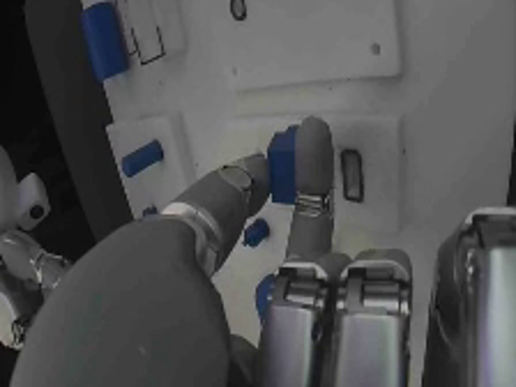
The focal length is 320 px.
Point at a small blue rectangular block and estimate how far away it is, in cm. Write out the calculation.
Pixel: (107, 49)
Opposite edges: (96, 6), (112, 73)
Apparent size = √((112 − 96)² + (73 − 6)²) = 69 px
Actual size ≈ 5.5 cm
Distance from the camera = focal length × actual size ÷ apparent size = 320 × 5.5 ÷ 69 = 25.5 cm
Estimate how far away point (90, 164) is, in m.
0.496
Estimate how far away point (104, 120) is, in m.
0.394
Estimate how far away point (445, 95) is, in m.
0.117
